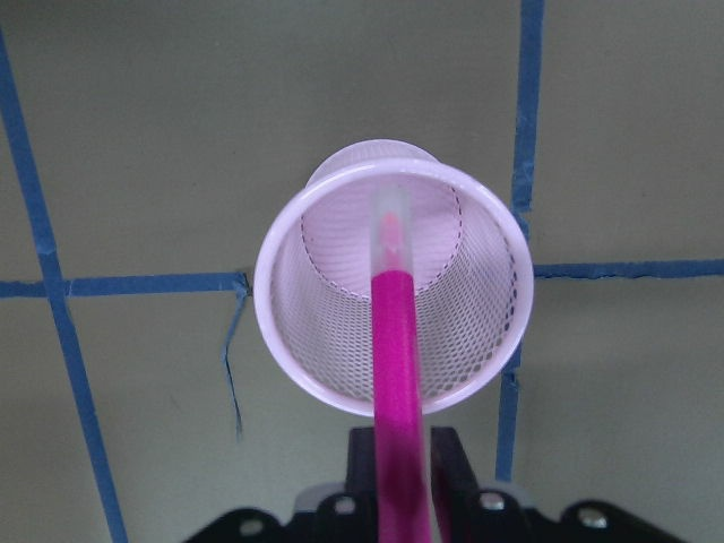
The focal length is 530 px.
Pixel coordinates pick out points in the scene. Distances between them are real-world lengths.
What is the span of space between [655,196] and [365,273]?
147mm

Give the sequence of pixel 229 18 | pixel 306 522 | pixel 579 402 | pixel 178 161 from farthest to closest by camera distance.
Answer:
pixel 579 402 → pixel 178 161 → pixel 229 18 → pixel 306 522

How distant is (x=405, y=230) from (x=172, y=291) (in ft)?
0.488

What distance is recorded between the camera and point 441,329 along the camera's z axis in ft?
0.716

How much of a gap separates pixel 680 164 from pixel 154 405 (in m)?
0.302

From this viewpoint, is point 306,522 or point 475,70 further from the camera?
point 475,70

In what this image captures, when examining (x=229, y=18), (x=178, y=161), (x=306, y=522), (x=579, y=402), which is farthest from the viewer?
(x=579, y=402)

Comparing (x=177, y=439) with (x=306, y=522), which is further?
(x=177, y=439)

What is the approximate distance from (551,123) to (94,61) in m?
0.210

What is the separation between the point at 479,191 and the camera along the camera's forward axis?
157 mm

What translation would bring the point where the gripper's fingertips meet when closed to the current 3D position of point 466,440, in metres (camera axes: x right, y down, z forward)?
(0.048, 0.041, 0.146)

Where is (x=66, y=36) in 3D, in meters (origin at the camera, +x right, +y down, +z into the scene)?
(-0.132, -0.104, 0.231)

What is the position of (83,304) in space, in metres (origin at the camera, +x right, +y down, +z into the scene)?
(-0.147, 0.017, 0.274)

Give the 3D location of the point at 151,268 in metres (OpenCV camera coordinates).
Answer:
(-0.109, -0.001, 0.268)

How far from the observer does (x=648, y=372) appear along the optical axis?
11.49 inches

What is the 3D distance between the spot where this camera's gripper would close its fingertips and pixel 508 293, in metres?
0.065

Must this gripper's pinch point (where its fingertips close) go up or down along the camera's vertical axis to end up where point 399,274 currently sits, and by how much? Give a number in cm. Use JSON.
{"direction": "up", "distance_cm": 5.7}

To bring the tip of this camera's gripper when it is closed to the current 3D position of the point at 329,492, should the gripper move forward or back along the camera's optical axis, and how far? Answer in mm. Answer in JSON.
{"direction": "back", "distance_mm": 42}

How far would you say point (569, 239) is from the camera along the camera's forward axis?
0.870 ft

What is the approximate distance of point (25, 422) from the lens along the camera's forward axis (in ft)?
0.978

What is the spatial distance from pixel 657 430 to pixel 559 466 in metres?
0.060

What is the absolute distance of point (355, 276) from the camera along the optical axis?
263 millimetres

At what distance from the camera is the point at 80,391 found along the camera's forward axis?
29.2 cm

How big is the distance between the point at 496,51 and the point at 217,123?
131mm

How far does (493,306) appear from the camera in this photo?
0.190 metres

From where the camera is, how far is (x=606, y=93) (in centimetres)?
24.2

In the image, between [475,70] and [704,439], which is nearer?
[475,70]
